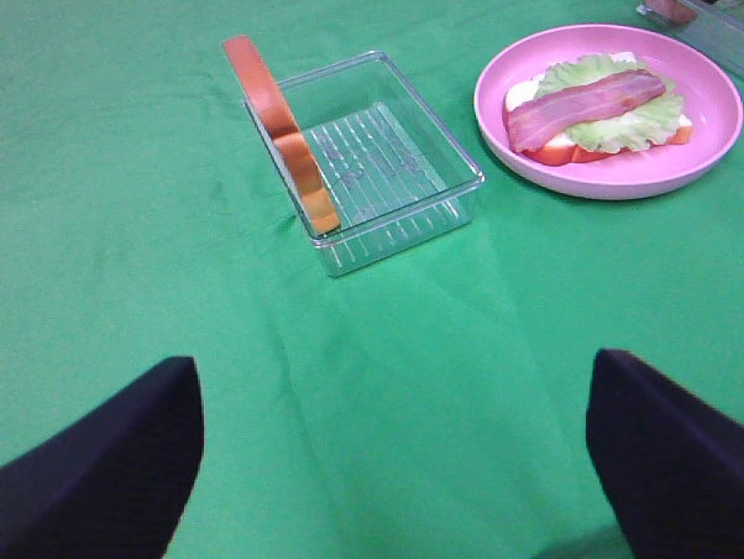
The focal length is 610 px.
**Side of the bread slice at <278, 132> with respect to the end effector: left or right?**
Left

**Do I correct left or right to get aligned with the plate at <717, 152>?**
Right

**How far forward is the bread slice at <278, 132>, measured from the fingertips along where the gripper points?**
About 0.292 metres

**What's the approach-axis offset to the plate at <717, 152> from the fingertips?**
About 0.351 metres

